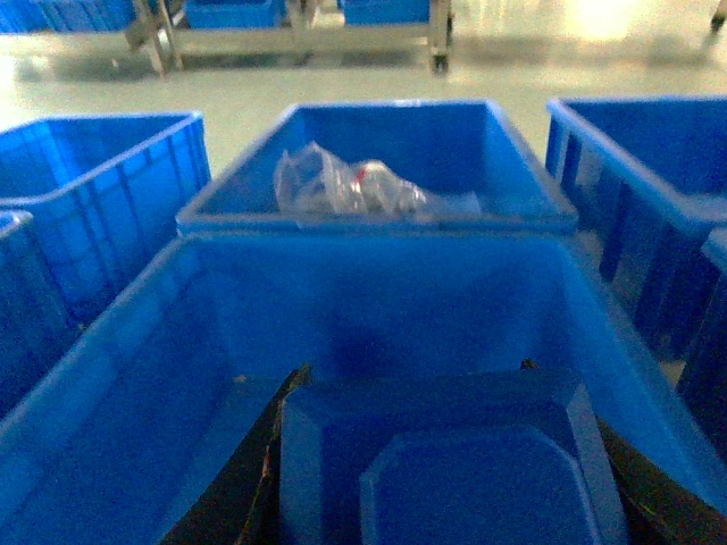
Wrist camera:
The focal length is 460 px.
The point at column 486, row 443 and the point at column 145, row 215: how much farther off is the second one in cm? Answer in a sentence.
The point at column 145, row 215 sits 58.3cm further back.
how about the point at column 559, row 208, is it farther than 83cm from the camera
No.
Looking at this photo, is the point at column 65, row 154 or the point at column 134, row 242 farther from where the picture was taken? Answer in a sentence.
It would be the point at column 65, row 154.
Does the point at column 586, row 157 or the point at column 48, row 412 sit farther from the camera? Answer in a sentence.
The point at column 586, row 157 sits farther back.
how far away is the point at column 559, row 208 from the point at column 145, row 215
In cm, please. Tell me briefly.
Roughly 54.2cm.
